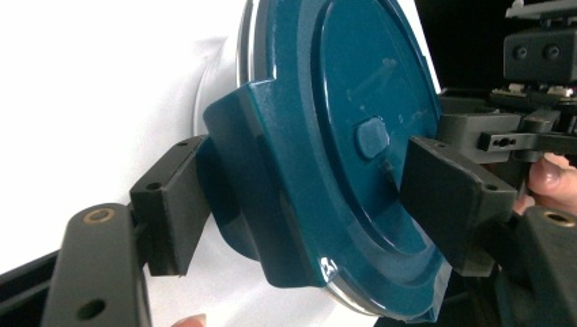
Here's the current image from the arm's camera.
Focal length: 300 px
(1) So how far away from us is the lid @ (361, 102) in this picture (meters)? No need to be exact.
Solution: Approx. 0.10 meters
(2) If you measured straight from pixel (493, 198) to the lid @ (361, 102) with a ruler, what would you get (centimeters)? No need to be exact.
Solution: Approx. 5 centimeters
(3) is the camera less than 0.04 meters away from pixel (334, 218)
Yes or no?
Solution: No
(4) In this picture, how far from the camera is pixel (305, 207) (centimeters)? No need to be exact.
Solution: Approx. 8 centimeters
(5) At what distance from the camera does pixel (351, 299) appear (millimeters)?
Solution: Approx. 86 millimeters
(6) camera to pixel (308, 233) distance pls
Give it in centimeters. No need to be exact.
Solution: Approx. 8 centimeters
